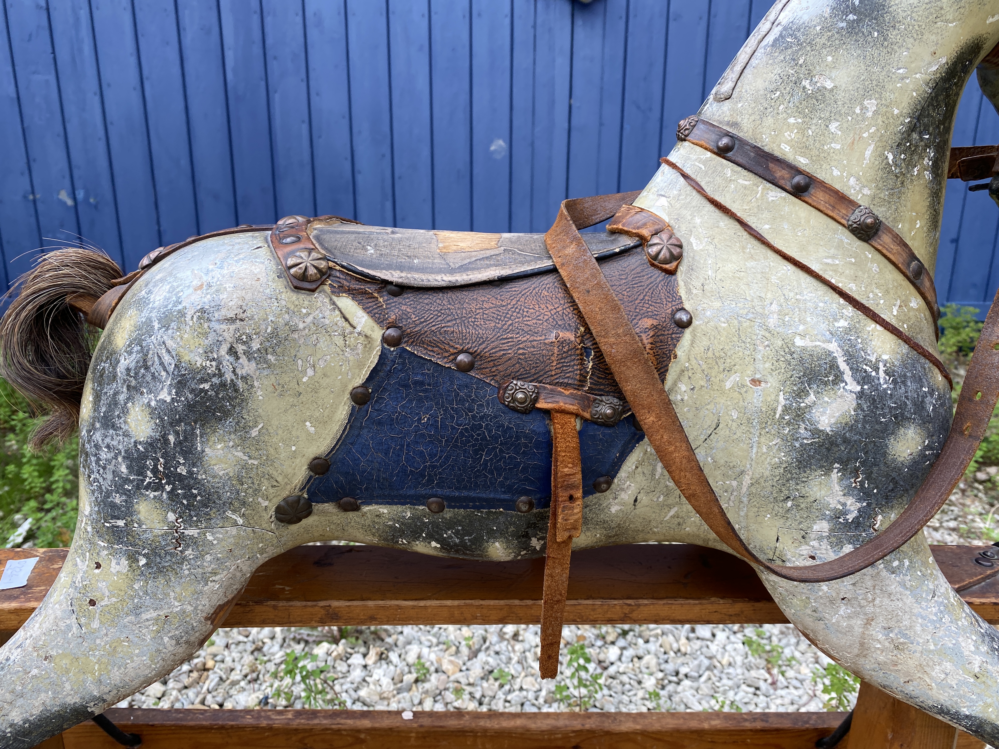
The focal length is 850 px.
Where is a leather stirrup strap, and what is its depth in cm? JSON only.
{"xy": [560, 535], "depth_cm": 60.8}
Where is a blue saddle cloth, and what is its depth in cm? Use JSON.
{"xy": [453, 442], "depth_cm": 60.6}
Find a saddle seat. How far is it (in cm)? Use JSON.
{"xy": [446, 252], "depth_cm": 64.9}
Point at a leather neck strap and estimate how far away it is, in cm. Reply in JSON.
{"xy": [814, 198], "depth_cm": 59.6}
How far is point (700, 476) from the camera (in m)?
0.579
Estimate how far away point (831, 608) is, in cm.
60.9
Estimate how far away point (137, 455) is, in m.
0.588
